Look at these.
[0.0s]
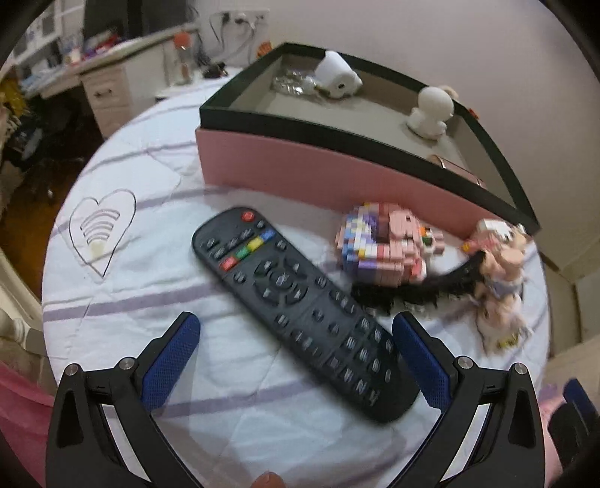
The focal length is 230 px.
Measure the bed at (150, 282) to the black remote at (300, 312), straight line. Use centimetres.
8.3 cm
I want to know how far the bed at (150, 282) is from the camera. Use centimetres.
10.9 cm
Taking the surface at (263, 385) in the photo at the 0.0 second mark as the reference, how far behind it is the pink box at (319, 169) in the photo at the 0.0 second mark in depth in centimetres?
3.1 cm
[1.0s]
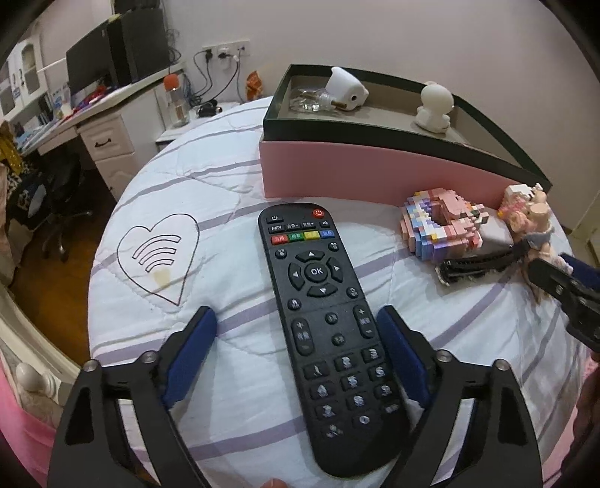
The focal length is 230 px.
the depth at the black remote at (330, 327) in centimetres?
9.7 cm
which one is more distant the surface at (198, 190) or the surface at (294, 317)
the surface at (198, 190)
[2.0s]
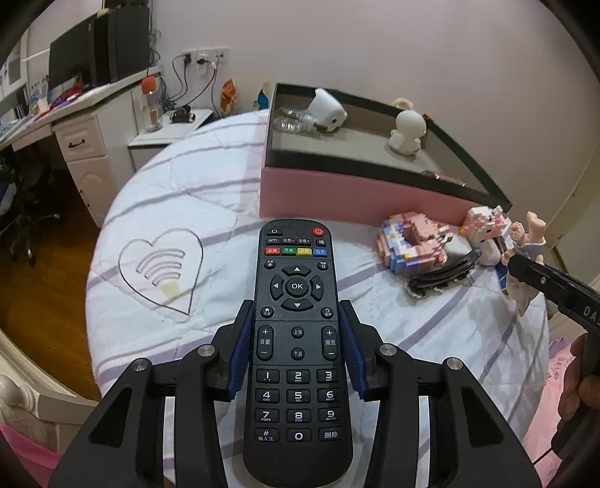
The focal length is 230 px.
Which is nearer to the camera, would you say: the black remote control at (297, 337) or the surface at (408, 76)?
the black remote control at (297, 337)
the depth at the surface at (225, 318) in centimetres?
12.4 cm
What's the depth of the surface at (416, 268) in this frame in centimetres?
15.2 cm
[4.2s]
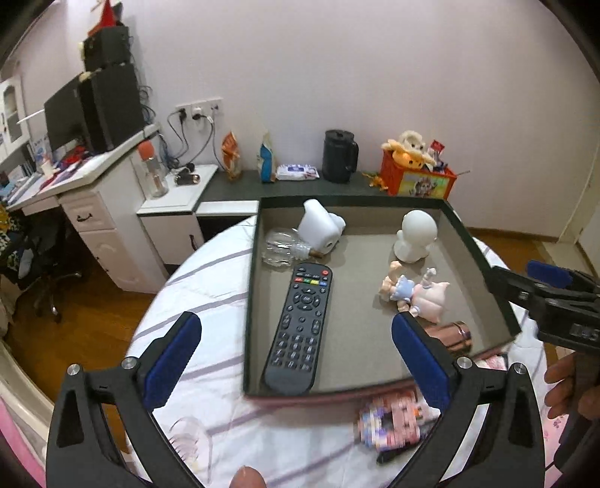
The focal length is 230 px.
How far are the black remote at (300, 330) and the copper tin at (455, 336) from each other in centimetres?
14.9 cm
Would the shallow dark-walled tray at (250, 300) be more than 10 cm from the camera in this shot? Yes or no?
yes
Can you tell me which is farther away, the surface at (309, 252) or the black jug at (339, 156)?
the black jug at (339, 156)
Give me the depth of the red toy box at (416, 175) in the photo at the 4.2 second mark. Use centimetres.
86.1 cm
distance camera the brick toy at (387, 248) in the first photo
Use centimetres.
11.0 cm
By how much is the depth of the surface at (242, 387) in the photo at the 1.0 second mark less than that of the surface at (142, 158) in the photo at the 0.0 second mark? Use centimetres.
6.3 cm
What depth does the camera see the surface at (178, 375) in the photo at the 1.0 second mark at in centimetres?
6.7 cm
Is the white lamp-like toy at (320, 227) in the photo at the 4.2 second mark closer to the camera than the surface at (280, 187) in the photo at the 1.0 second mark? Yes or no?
no
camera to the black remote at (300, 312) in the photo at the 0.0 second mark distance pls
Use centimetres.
10.6 cm
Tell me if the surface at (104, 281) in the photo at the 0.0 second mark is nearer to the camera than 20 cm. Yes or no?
yes
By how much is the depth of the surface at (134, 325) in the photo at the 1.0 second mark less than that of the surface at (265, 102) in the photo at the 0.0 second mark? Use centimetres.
10.7 cm
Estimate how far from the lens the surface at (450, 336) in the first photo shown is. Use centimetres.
11.9 cm
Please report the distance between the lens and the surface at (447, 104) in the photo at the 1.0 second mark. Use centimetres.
20.5 cm
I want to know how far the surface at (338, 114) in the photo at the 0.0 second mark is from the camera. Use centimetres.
21.9 cm
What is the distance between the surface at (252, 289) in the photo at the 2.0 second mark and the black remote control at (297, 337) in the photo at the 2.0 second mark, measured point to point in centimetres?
4.8 cm
